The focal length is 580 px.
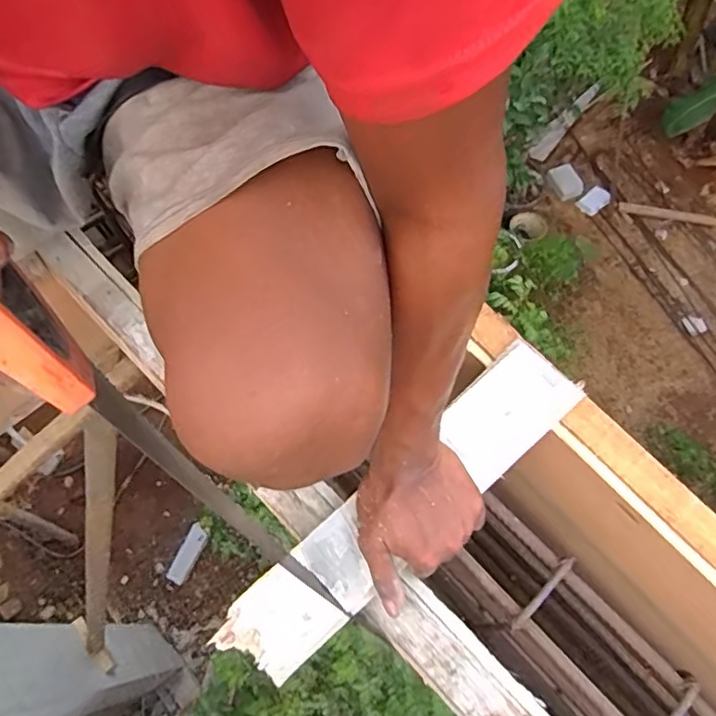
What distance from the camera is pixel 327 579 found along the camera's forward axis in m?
0.52

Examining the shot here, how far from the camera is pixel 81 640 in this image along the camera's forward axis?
2290 millimetres

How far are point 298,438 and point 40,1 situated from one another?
20.6 centimetres

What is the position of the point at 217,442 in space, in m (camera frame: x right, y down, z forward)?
(-0.064, 0.039, 0.264)

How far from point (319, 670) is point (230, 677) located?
0.843 feet

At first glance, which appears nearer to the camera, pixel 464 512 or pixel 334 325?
pixel 334 325

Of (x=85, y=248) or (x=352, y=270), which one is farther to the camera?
(x=85, y=248)

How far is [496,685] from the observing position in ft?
1.64

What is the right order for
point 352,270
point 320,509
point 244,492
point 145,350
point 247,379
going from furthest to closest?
1. point 244,492
2. point 145,350
3. point 320,509
4. point 352,270
5. point 247,379

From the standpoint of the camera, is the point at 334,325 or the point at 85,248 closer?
the point at 334,325

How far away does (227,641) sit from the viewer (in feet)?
1.73

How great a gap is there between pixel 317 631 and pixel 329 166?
1.288 ft

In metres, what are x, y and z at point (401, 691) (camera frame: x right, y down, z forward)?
(0.107, 0.812, 1.411)

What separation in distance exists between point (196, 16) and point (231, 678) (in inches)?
66.77

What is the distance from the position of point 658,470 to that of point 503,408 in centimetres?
15.3

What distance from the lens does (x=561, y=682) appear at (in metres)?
0.60

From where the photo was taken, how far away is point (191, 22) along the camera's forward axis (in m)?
0.25

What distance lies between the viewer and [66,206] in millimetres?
489

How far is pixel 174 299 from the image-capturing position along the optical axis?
0.29 m

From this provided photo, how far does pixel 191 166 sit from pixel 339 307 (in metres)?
0.12

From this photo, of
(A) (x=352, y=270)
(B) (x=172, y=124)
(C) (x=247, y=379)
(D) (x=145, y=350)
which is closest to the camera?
(C) (x=247, y=379)

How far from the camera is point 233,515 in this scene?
2.06 metres

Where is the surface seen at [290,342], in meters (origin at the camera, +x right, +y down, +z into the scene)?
(-0.030, -0.007, 0.258)
